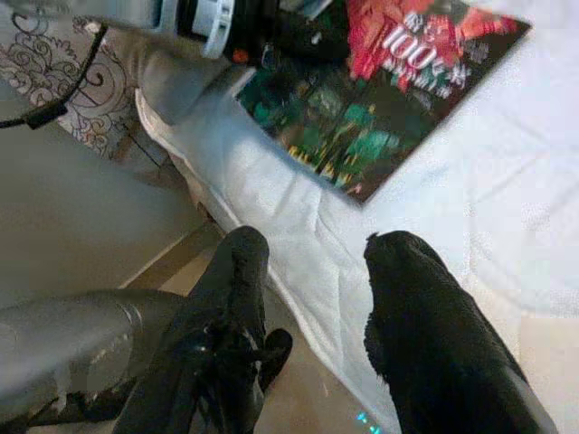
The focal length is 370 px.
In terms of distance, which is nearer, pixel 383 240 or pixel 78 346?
pixel 383 240

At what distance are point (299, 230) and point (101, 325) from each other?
0.212 metres

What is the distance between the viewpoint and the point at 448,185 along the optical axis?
24.8 centimetres

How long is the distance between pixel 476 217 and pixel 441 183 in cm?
3.3

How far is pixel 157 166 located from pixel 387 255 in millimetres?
611

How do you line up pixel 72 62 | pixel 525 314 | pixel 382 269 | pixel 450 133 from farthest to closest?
pixel 72 62, pixel 450 133, pixel 525 314, pixel 382 269

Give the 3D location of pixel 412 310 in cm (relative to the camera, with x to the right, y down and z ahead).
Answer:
(2.5, 1.9, 7.2)

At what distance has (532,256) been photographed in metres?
0.214

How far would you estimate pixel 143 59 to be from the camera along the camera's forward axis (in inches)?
12.85

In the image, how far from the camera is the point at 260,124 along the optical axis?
1.059 feet

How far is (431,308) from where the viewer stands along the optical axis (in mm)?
68

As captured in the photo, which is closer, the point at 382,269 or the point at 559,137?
the point at 382,269

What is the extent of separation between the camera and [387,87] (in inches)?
11.45

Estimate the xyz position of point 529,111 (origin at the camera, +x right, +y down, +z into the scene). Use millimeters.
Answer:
(171, -71, 254)

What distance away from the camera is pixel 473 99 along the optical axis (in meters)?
0.272

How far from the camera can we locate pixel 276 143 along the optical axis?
0.315 metres

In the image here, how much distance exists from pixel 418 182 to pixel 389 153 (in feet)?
0.101
